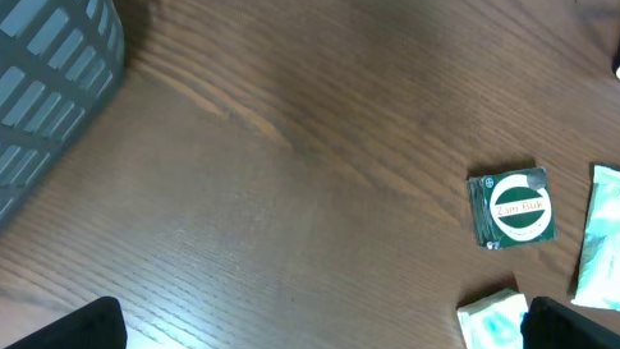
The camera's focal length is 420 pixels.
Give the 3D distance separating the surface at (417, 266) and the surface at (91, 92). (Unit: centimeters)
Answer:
The surface at (91, 92) lies at a distance from the surface at (417, 266) of about 28.7 cm.
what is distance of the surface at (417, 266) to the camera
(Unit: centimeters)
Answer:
The surface at (417, 266) lies at roughly 35.1 cm from the camera.
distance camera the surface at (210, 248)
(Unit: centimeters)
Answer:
In camera coordinates, the surface at (210, 248) has a depth of 33.0 cm.
